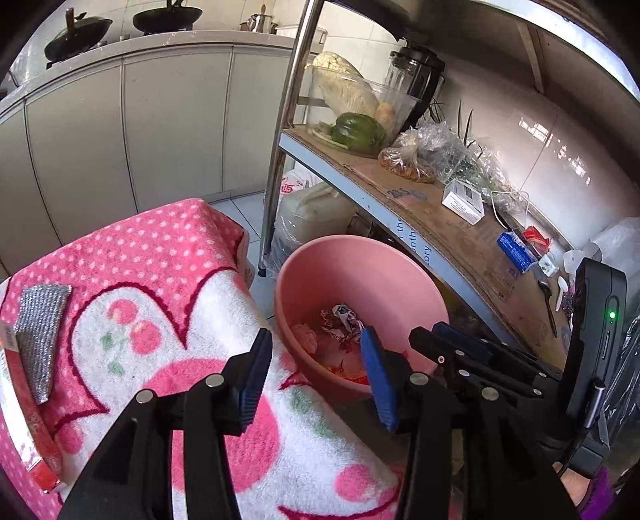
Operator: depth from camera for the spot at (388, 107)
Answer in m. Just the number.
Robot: 0.403
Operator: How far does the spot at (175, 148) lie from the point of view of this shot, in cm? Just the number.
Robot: 73.2
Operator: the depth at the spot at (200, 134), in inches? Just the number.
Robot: 29.9
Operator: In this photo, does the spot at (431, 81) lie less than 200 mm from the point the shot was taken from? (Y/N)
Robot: N
